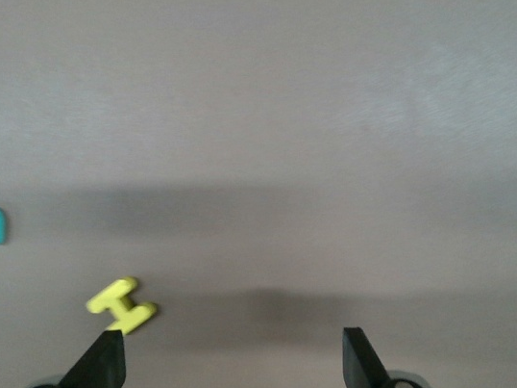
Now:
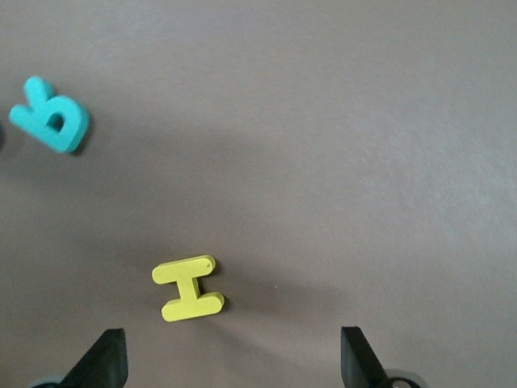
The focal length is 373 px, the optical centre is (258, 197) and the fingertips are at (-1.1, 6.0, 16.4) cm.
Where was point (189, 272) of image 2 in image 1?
[114, 295]
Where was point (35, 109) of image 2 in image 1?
out of view
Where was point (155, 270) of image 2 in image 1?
[88, 303]
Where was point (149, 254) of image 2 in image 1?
[84, 294]
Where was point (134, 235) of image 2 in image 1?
[67, 284]
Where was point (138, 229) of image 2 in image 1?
[68, 279]
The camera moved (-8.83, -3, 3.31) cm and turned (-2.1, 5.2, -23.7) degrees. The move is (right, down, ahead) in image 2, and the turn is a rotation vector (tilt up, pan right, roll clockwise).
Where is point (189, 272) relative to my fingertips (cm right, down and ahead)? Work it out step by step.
In image 1: (114, 295)
Lens distortion: small
With the camera's turn undone = (114, 295) rotated by (2.1, -5.2, 23.7) degrees = (49, 209)
Disparity in x = 49 - 189 = -140 px
Pixels from centre = 49 - 258 = -209 px
Depth = (focal length * move right - pixels from centre * move ahead) / disparity = (373 * (-8.83) - (-209) * 3.31) / (-140) = (-3293.59 - (-691.79)) / (-140) = -2601.8 / (-140) = 18.6 cm
Right of the camera = (x - centre x) * depth / focal length = (189 - 258) * 18.6 / 373 = -3.4 cm
Down from the camera = (y - centre y) * depth / focal length = (272 - 197) * 18.6 / 373 = 3.7 cm
From the fingertips = (right, down, depth) - fingertips = (-3.4, 3.7, 18.6) - (-1.1, 6.0, 16.4) = (-2.3, -2.3, 2.2) cm
Between the fingers? no
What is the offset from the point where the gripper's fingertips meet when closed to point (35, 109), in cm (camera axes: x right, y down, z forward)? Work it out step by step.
In image 1: out of view, so can't triangulate
Estimated depth: about 18.2 cm
Right of the camera: about -11.0 cm
Down from the camera: about -4.4 cm
From the fingertips = (right, down, depth) - fingertips = (-11.0, -4.4, 18.2) - (-1.1, 6.0, 16.4) = (-9.9, -10.4, 1.8) cm
Between the fingers? no
